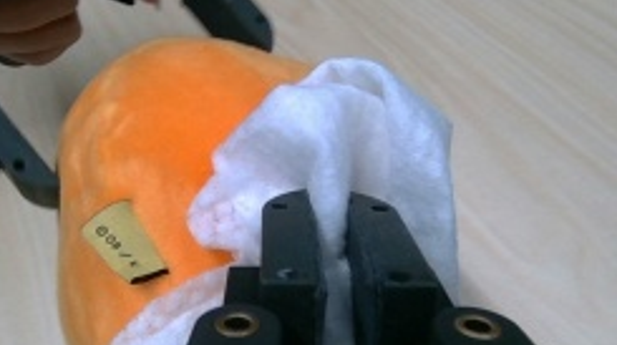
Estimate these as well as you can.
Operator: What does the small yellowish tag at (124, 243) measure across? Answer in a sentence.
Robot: The width across the small yellowish tag at (124, 243) works out to 1.0 centimeters.
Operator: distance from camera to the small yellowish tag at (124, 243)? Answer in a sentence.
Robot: From the viewpoint of this photo, the small yellowish tag at (124, 243) is 11.2 centimeters away.
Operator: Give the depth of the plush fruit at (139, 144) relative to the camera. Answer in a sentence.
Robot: Seen from the camera, the plush fruit at (139, 144) lies at a depth of 12.8 centimeters.
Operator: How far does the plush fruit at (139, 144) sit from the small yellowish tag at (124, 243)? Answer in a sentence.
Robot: Going straight from the small yellowish tag at (124, 243) to the plush fruit at (139, 144) covers 2.7 centimeters.
